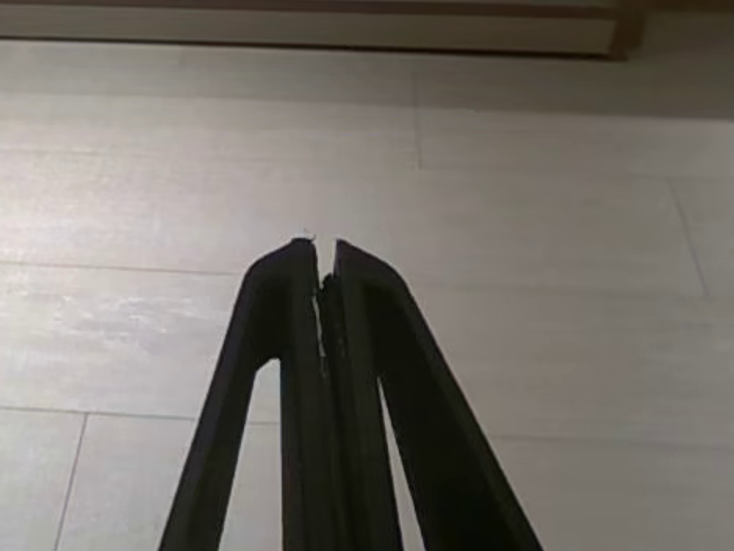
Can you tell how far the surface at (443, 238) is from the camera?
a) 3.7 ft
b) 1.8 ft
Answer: a)
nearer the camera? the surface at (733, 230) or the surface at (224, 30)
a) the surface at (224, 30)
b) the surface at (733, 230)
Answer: b)
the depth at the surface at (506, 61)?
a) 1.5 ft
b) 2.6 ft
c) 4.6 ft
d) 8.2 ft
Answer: c)
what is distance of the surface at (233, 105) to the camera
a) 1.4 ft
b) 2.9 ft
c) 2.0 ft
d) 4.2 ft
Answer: d)
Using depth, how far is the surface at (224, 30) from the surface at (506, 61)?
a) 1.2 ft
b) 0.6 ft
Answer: a)
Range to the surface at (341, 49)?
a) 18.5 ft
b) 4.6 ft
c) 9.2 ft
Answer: b)
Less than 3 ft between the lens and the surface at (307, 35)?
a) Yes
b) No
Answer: b)
